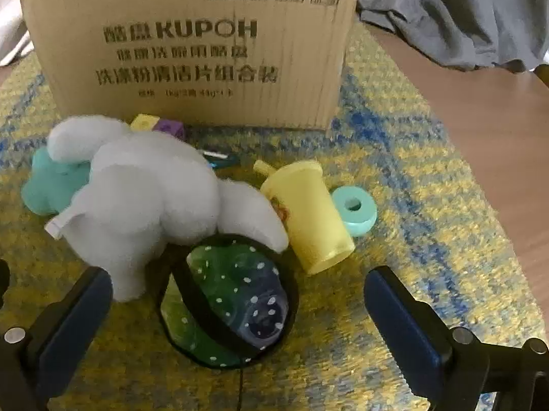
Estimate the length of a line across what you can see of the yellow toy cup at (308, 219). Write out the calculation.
Physical size ≈ 6.0 cm
Edges: (285, 165), (329, 267)
Size in pixels = √((329 − 285)² + (267 − 165)²) = 111 px
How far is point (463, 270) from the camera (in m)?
0.161
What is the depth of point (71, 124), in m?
0.175
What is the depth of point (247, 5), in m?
0.169
